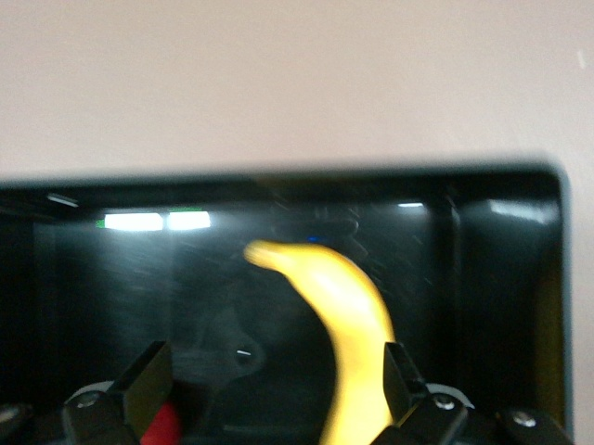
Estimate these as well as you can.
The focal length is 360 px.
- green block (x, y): No green block in this image.
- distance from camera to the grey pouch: Grey pouch not found.
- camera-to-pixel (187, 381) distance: 25.6 centimeters.
